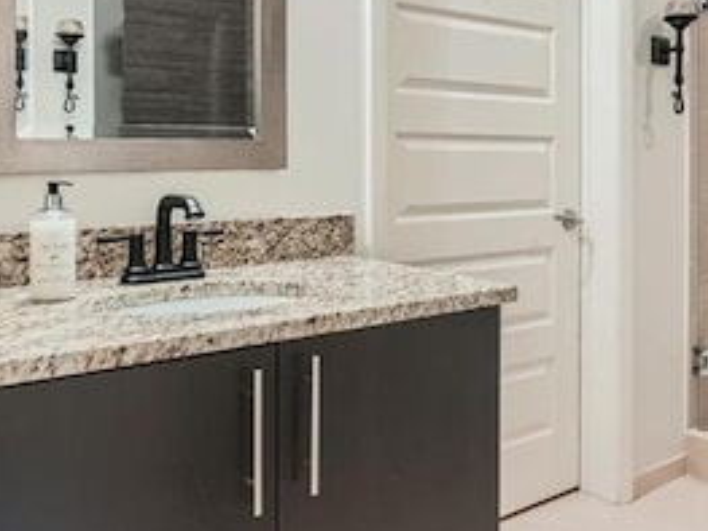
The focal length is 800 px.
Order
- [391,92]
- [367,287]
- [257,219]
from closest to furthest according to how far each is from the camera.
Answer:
[367,287]
[257,219]
[391,92]

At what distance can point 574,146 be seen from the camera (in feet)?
8.81

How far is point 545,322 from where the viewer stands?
2.71 meters

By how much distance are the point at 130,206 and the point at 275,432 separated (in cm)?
66

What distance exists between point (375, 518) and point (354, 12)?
46.4 inches

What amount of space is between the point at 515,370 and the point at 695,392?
0.81m

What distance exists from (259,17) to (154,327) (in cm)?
88

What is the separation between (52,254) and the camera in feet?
4.85

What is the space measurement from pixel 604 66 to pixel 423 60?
70 cm

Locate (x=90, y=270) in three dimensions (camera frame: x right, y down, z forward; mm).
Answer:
(-515, -1, 1692)

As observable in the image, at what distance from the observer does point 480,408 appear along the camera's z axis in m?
1.56

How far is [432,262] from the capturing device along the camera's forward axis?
2400 millimetres

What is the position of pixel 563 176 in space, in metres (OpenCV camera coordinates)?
(0.73, -0.31, 2.68)

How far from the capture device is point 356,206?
203cm

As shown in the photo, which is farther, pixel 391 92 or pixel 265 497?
pixel 391 92

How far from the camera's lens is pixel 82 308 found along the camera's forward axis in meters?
1.44

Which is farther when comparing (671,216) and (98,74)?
(671,216)

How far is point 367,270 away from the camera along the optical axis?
5.91 feet

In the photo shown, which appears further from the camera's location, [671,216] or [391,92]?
[671,216]

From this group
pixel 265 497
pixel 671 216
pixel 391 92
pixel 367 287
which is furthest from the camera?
pixel 671 216

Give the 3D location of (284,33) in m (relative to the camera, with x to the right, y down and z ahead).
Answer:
(-0.16, -0.55, 1.87)

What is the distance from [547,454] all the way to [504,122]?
1134 millimetres

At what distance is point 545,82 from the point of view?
2588mm
